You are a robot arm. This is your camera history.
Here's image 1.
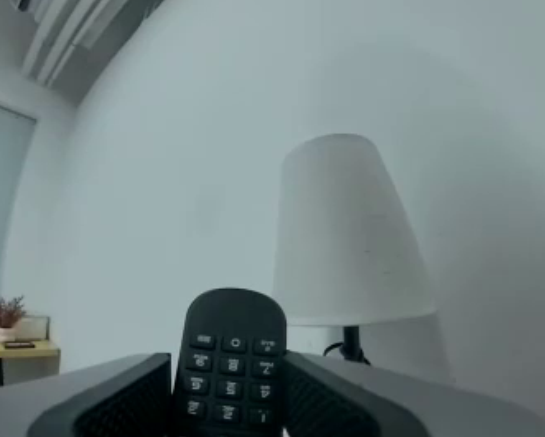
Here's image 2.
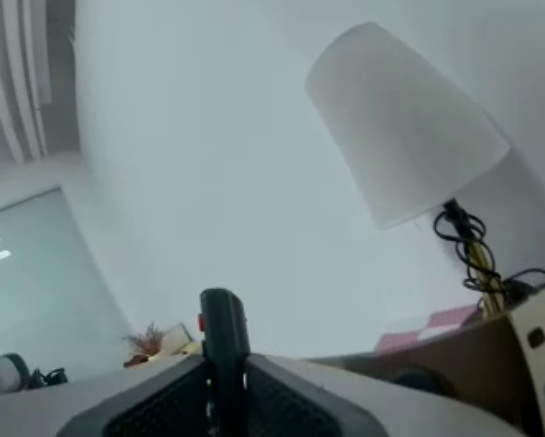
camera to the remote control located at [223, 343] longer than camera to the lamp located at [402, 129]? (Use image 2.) no
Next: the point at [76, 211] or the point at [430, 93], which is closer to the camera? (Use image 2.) the point at [430, 93]
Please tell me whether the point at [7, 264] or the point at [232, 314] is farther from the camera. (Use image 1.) the point at [7, 264]
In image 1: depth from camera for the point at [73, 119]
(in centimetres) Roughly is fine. 165 centimeters
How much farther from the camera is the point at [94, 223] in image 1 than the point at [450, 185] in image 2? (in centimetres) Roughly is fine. 67 centimeters
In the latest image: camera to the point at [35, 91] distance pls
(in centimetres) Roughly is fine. 115 centimeters
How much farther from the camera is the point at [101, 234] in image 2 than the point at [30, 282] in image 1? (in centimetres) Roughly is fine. 54 centimeters
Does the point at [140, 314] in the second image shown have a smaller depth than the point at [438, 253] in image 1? no
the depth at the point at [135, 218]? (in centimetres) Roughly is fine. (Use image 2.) 131 centimeters
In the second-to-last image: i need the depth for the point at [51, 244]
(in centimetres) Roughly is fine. 120 centimeters
